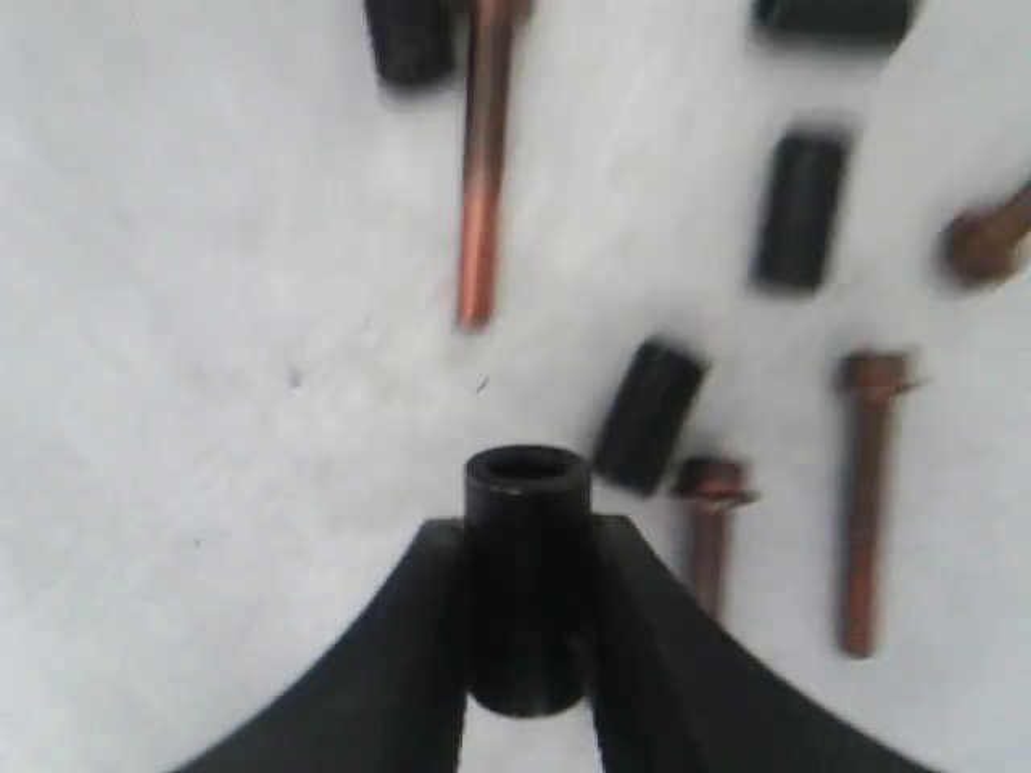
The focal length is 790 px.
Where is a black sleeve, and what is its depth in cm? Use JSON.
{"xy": [525, 603], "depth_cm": 10.3}
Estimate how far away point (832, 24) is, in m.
0.231
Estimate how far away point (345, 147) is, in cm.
21.7
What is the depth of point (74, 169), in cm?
20.4
